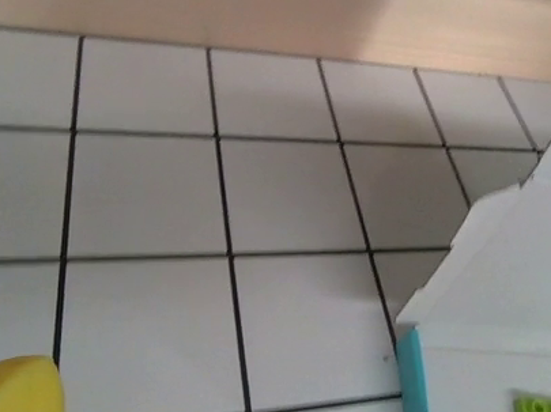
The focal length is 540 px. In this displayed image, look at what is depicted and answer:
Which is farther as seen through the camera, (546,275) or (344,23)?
(344,23)

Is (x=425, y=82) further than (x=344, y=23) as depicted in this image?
Yes

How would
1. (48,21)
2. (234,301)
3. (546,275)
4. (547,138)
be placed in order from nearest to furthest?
1. (546,275)
2. (234,301)
3. (48,21)
4. (547,138)

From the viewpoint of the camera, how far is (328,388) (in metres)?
0.320

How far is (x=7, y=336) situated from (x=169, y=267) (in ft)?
0.306

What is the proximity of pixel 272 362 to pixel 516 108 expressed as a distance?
1.194 feet

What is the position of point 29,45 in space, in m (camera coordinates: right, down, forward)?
(-0.186, -0.122, 0.416)

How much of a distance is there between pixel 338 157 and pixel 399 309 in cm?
13.1

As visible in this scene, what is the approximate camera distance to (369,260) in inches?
14.85

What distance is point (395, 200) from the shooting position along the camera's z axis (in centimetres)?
41.3

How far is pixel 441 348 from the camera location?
1.149 feet

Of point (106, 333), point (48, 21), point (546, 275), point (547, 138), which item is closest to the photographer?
point (546, 275)

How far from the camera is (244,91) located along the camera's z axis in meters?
0.441

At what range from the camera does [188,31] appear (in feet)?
1.458

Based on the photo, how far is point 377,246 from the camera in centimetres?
38.5

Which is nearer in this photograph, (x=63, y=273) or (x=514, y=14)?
(x=63, y=273)

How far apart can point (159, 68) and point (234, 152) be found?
98 millimetres

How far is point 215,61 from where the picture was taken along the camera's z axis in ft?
1.486

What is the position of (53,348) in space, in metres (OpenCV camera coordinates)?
(-0.118, 0.077, 0.300)

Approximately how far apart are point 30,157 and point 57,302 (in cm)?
10.6

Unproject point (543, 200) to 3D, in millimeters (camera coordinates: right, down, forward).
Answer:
(123, -2, 237)

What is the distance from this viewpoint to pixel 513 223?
9.80 inches

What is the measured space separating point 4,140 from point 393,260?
276 mm
